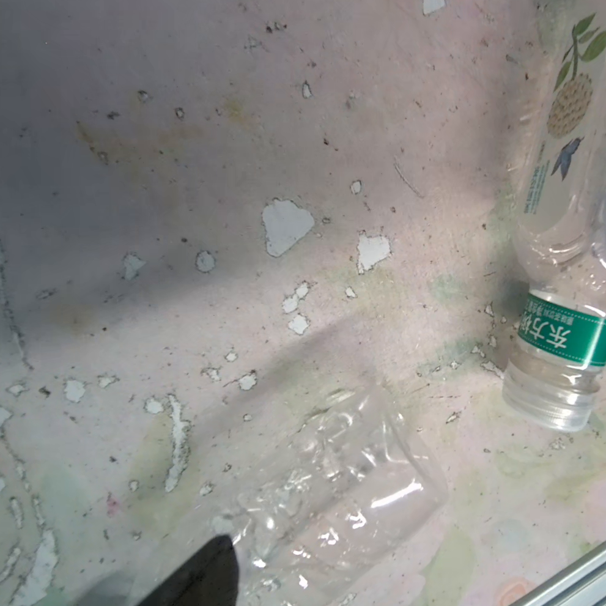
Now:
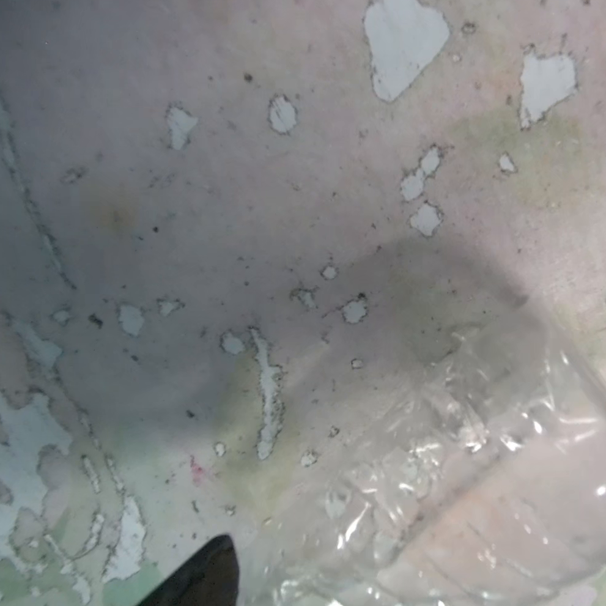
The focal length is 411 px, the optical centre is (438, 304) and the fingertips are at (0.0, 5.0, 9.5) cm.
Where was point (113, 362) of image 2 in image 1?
[53, 422]
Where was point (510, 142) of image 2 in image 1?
[352, 281]
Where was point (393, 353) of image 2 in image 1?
[274, 409]
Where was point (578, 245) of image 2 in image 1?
[397, 339]
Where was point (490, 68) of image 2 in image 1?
[339, 241]
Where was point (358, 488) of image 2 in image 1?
[244, 509]
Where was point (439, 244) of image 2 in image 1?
[307, 338]
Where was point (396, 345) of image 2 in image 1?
[276, 404]
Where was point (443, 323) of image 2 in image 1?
[309, 389]
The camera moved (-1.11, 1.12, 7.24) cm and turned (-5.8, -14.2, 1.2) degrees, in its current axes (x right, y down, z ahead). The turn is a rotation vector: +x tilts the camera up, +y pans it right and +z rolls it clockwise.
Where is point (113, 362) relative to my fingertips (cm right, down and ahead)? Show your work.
In image 1: (53, 422)
Lens distortion: small
With the camera's turn undone = (53, 422) rotated by (5.8, 14.2, -1.2) degrees = (218, 368)
Parallax in x = 218 - 113 = 105 px
Pixels from centre = 218 - 438 = -220 px
Depth = (focal length * move right - pixels from centre * move ahead) / parallax = (411 * (-1.11) - (-220) * 7.24) / 105 = (-456.21 - (-1592.8)) / 105 = 1136.59 / 105 = 10.8 cm
Right of the camera = (x - centre x) * depth / focal length = (113 - 438) * 10.8 / 411 = -8.5 cm
Down from the camera = (y - centre y) * depth / focal length = (362 - 304) * 10.8 / 411 = 1.5 cm
Offset = (right, down, depth) - fingertips = (-8.5, 1.5, 10.8) - (0.0, 5.0, 9.5) = (-8.5, -3.5, 1.3) cm
Between the fingers? no
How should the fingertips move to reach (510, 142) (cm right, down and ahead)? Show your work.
In image 1: (352, 281)
Lens distortion: small
With the camera's turn undone = (352, 281) rotated by (5.8, 14.2, -1.2) degrees = (454, 240)
Parallax in y = 240 - 142 = 98 px
Pixels from centre = 240 - 304 = -64 px
Depth = (focal length * move down - pixels from centre * move ahead) / parallax = (411 * 1.12 - (-64) * 7.24) / 98 = (460.32 - (-463.36)) / 98 = 923.68 / 98 = 9.4 cm
Right of the camera ~ 1.6 cm
Down from the camera ~ -3.5 cm
Offset = (right, down, depth) - fingertips = (1.6, -3.5, 9.4) - (0.0, 5.0, 9.5) = (1.6, -8.5, -0.1) cm
Between the fingers? no
